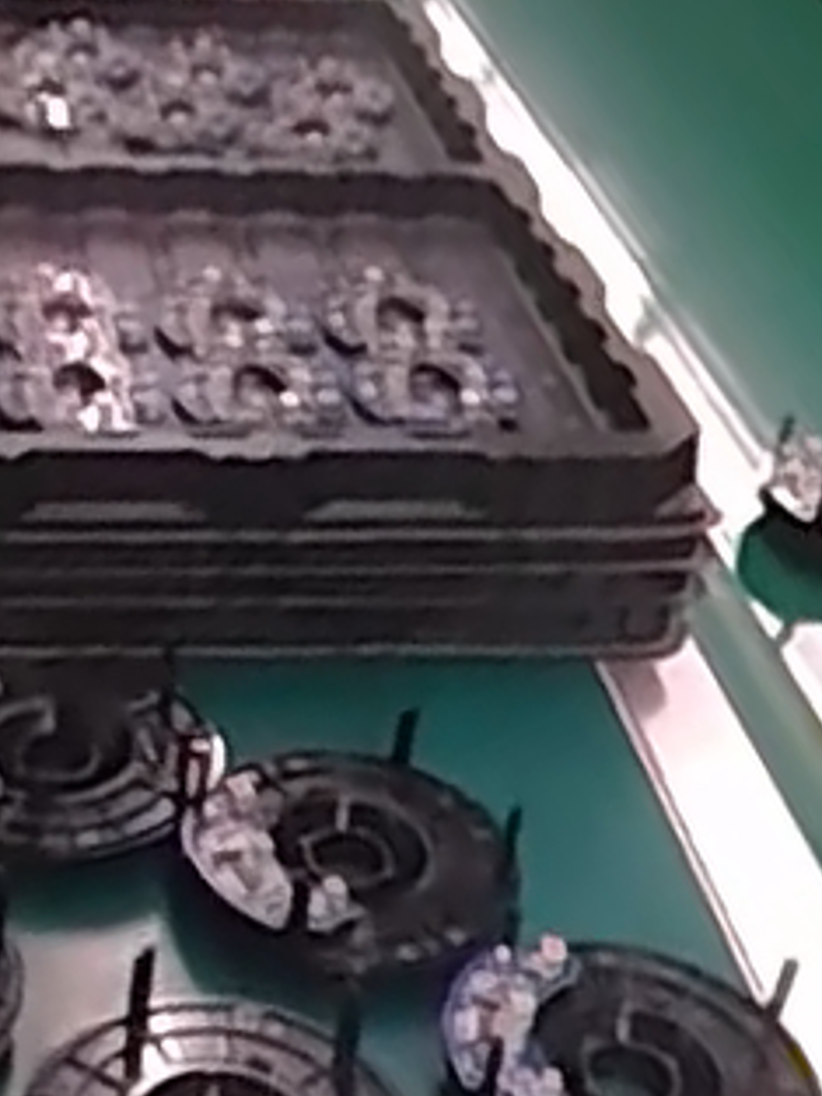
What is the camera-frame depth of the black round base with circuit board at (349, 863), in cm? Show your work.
Opposite edges: (177, 842), (517, 842)
Real span across the view ~ 10.4 cm
Apparent span = 517 - 177 = 340 px
Focal length ~ 2060 px
Distance = focal length * real span / apparent span = 2060 * 10.4 / 340 = 63.0 cm
